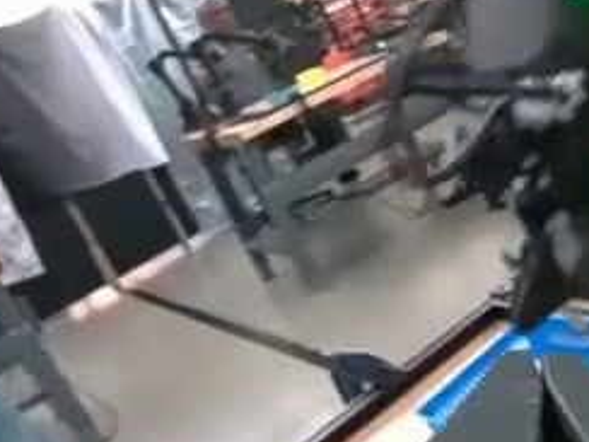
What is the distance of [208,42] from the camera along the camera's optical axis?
407.4 centimetres

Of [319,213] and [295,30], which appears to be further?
[319,213]

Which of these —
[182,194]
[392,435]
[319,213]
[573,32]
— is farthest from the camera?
[182,194]

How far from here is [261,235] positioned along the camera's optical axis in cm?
422.4

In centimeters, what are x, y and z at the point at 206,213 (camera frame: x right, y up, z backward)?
(-53.9, 4.4, -534.0)

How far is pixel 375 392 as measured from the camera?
75.9cm

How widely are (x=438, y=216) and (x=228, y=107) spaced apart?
118.8 centimetres

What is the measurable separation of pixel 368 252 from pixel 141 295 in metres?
1.733

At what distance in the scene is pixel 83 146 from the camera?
186.52 inches

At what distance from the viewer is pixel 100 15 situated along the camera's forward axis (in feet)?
16.172

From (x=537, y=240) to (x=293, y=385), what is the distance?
2.628 meters

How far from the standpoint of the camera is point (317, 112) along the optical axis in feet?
12.703

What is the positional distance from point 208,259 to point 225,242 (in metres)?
0.219

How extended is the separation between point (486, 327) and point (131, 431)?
8.853 feet

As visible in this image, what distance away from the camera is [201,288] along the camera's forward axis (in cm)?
476.8

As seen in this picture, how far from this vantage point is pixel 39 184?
4.811 meters

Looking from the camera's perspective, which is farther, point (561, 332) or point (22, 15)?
point (22, 15)

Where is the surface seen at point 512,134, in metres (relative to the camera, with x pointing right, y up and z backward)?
(0.106, 0.043, -0.372)

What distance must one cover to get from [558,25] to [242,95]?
12.551 feet

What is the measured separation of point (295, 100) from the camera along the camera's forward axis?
376.9 cm

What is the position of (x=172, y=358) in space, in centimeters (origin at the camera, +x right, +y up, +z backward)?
(-54.8, -64.7, -385.3)

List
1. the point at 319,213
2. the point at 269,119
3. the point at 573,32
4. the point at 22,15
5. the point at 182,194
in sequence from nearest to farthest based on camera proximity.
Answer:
the point at 573,32 < the point at 269,119 < the point at 319,213 < the point at 22,15 < the point at 182,194

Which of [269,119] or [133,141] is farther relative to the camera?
[133,141]
